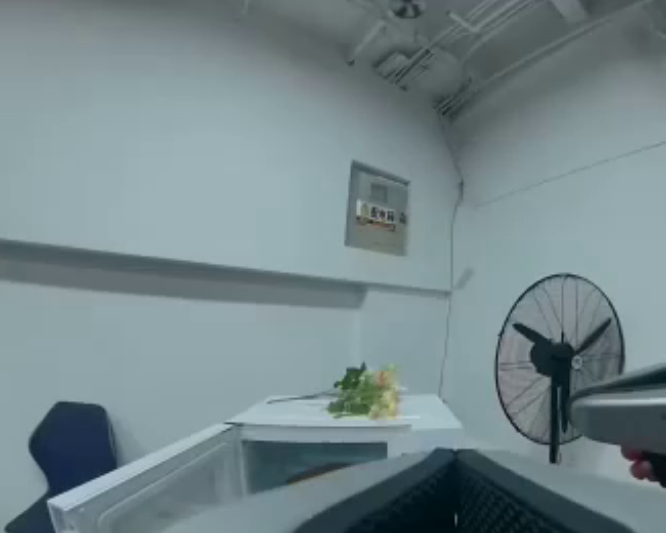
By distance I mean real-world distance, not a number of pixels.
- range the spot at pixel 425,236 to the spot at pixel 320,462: 1.8 metres
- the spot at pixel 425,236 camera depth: 2.2 metres
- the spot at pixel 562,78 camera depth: 1.6 metres
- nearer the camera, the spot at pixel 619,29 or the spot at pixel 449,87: The spot at pixel 619,29
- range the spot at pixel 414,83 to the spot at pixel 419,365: 2.2 metres
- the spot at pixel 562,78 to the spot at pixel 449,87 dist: 0.9 metres
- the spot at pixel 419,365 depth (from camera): 2.0 metres
